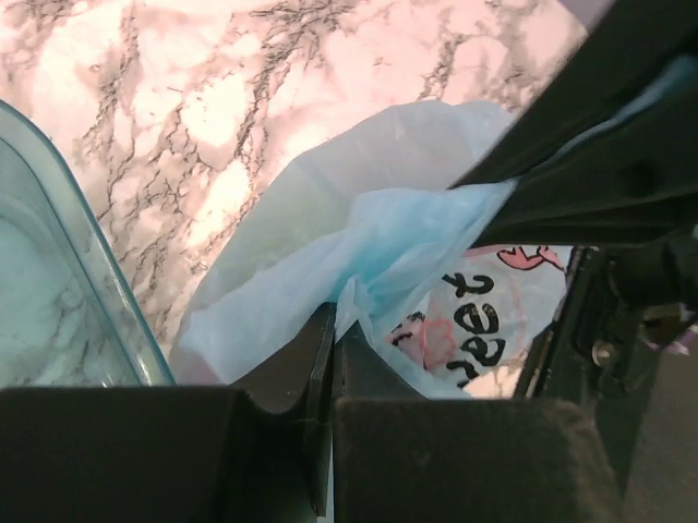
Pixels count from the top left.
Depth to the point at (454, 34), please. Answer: 16.8in
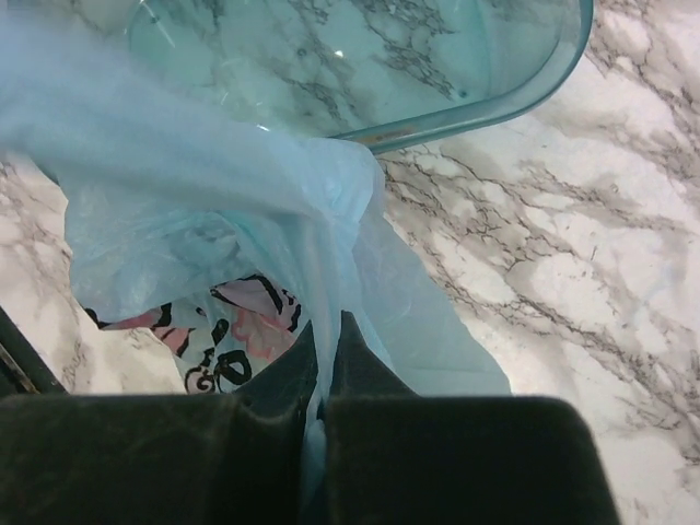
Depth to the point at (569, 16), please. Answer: 10.1in
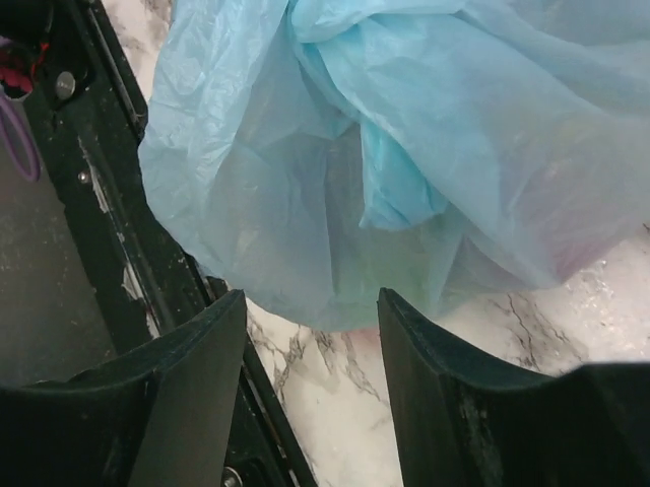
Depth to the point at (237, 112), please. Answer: 5.2in
